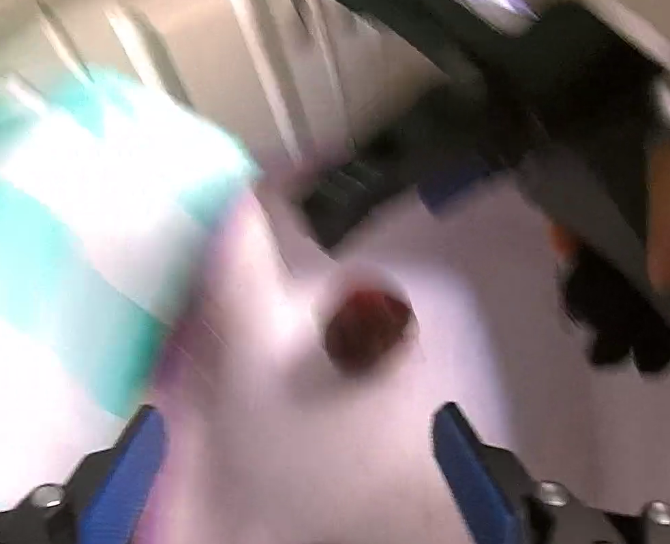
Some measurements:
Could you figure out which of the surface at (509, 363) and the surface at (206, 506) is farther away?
the surface at (509, 363)

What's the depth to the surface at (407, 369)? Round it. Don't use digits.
twenty-nine centimetres

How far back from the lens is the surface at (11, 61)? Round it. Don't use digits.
thirty-two centimetres

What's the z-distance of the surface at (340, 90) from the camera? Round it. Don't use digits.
fifty-three centimetres

